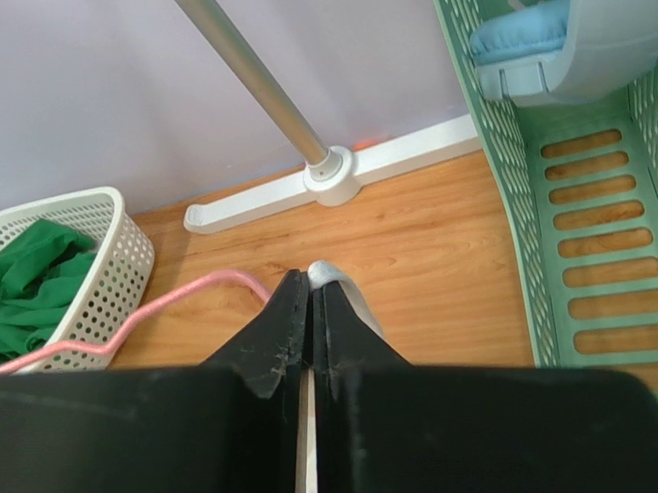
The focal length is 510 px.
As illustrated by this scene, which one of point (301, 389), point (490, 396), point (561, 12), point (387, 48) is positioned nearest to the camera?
point (490, 396)

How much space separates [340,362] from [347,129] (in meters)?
0.470

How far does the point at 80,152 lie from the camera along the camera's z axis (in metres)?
0.593

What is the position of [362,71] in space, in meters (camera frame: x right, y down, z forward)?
(0.031, -0.165, 0.472)

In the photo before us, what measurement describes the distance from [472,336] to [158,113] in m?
0.391

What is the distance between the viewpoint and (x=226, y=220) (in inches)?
21.75

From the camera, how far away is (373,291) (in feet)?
1.397

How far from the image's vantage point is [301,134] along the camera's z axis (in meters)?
0.449

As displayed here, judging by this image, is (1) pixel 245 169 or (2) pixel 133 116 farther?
(1) pixel 245 169

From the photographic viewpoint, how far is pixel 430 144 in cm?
45.8

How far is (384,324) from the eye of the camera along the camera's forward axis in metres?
0.403

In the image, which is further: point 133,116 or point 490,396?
point 133,116

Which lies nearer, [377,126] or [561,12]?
[561,12]

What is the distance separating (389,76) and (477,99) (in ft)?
0.702

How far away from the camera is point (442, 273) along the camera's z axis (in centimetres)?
40.2

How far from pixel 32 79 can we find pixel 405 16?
383mm

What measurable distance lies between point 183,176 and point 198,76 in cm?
15.6

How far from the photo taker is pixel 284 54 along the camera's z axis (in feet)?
1.516

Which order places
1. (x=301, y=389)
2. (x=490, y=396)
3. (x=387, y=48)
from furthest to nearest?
1. (x=387, y=48)
2. (x=301, y=389)
3. (x=490, y=396)

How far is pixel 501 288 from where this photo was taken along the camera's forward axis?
37.2 cm

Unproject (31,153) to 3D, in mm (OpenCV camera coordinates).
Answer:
(-363, -114, 601)

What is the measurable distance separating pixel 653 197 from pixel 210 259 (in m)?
0.410

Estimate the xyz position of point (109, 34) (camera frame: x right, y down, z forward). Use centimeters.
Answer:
(-20.5, -19.8, 45.8)
